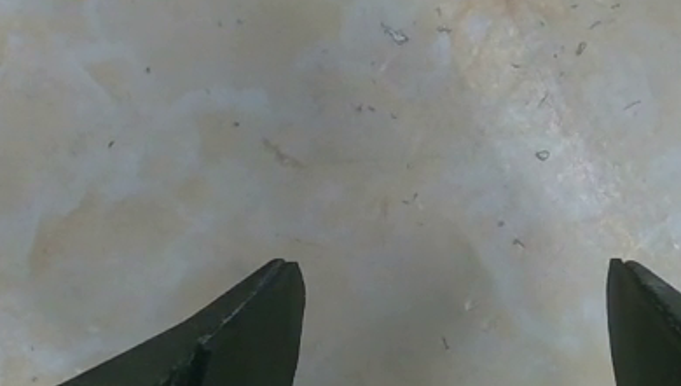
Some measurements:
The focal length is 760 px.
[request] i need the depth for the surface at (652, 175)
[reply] 18.6 centimeters
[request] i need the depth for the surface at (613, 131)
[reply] 18.5 centimeters
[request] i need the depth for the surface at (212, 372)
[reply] 9.8 centimeters
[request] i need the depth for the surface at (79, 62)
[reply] 17.4 centimeters
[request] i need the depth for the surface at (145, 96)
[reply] 17.5 centimeters
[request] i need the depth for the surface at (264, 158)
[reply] 17.8 centimeters
